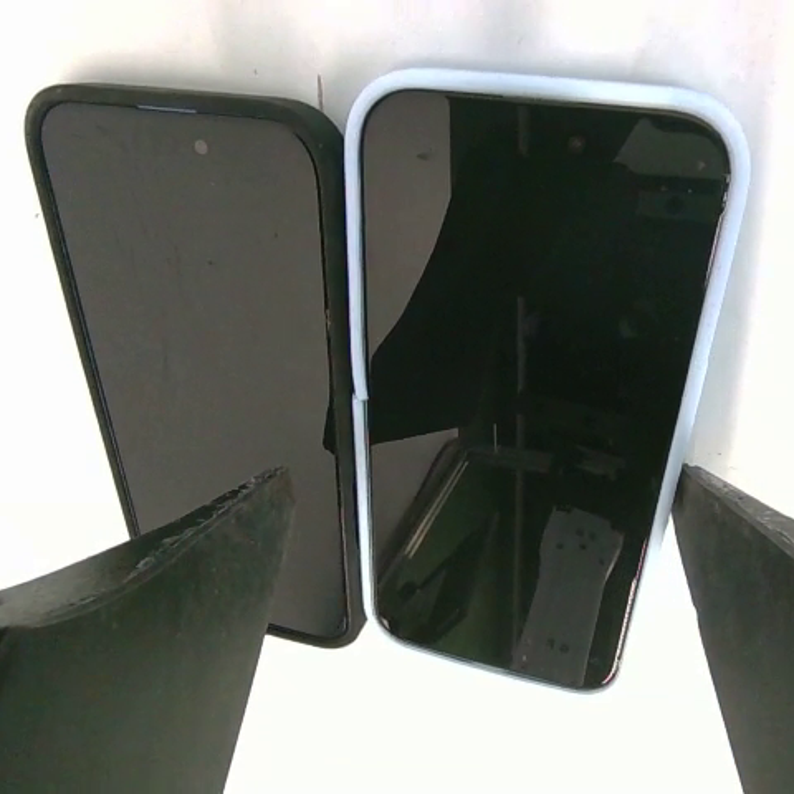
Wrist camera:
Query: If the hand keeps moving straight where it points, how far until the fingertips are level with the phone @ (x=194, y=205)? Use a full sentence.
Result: In the pointing direction, the distance still to close between the jaws and the phone @ (x=194, y=205) is 4.2 cm.
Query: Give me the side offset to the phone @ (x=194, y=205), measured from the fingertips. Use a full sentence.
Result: Laterally, the phone @ (x=194, y=205) lies away from the gripper tips by 6.3 cm left.
